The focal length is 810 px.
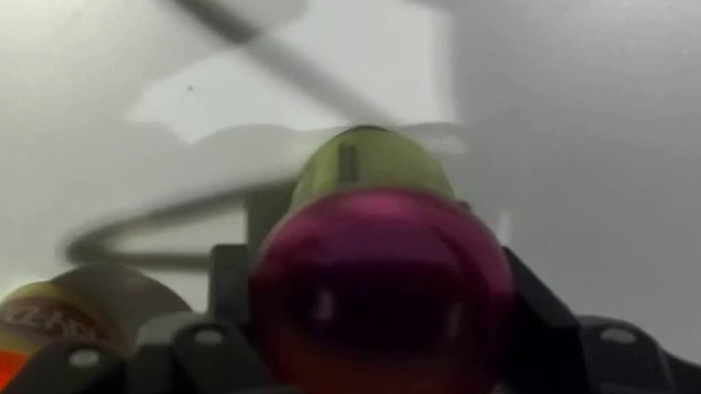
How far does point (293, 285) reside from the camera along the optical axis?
15.4 cm

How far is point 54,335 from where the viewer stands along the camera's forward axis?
17.6cm

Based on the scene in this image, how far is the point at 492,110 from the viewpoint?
197 millimetres

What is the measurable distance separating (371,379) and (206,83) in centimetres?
7.9

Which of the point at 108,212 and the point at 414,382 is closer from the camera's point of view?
the point at 414,382

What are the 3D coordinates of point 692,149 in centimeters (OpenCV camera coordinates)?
(7.8, -1.1, 20.4)

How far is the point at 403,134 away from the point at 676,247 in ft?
0.238

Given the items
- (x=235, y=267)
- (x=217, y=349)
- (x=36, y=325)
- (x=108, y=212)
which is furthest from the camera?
(x=108, y=212)

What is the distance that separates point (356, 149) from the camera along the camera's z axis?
0.178 meters

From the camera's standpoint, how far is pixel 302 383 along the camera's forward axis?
15.8cm

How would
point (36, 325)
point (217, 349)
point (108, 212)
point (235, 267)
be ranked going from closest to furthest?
point (217, 349) < point (235, 267) < point (36, 325) < point (108, 212)

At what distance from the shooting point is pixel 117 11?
0.181 metres

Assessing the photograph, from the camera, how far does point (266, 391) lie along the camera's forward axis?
105mm

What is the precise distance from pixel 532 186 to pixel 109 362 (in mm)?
122

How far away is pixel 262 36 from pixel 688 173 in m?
0.105

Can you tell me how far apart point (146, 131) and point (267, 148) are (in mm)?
30

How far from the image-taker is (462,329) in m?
0.154

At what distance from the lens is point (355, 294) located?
0.152 m

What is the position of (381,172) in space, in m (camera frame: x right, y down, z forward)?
(0.006, -0.005, 0.163)

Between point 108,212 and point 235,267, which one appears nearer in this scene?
point 235,267

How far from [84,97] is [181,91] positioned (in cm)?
2.4

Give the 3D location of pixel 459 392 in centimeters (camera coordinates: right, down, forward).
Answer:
(2.0, 3.6, 15.6)

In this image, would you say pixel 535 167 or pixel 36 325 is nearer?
pixel 36 325
